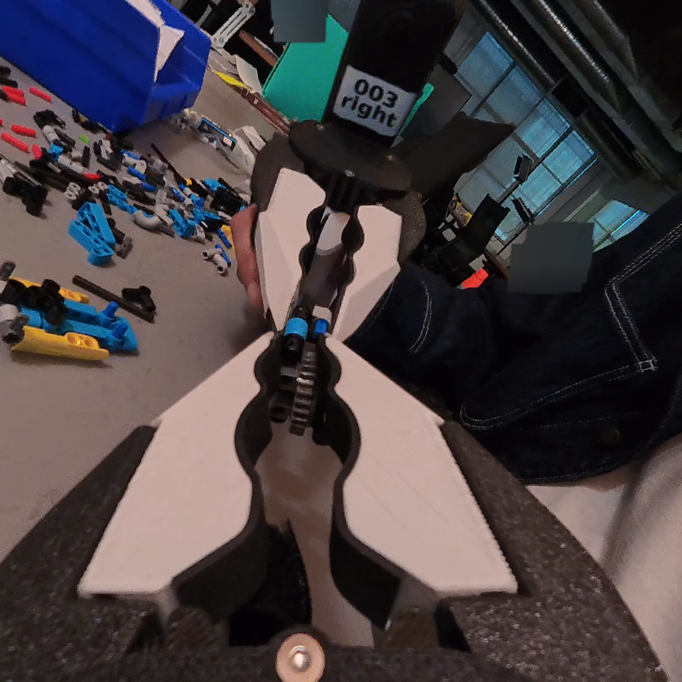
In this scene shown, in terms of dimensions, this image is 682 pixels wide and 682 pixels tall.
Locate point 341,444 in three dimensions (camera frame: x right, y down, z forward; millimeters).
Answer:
(0, 25, 102)

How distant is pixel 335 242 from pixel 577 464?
272 millimetres

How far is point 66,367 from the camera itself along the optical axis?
0.193 metres

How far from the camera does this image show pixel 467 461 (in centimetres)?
8.6

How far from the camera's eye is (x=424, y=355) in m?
0.416

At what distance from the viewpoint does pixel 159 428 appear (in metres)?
0.088

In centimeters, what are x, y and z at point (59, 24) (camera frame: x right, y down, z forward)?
(-23.2, -25.6, 36.7)

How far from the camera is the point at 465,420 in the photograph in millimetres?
408

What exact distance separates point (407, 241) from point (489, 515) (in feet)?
0.555

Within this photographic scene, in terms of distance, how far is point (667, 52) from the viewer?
4.288 meters

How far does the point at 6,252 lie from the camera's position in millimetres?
220

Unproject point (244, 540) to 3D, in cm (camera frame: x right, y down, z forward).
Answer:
(-1.5, 3.2, 6.6)

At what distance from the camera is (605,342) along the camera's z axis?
35.7cm

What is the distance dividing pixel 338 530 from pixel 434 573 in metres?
0.016

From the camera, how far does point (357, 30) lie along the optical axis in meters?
0.223
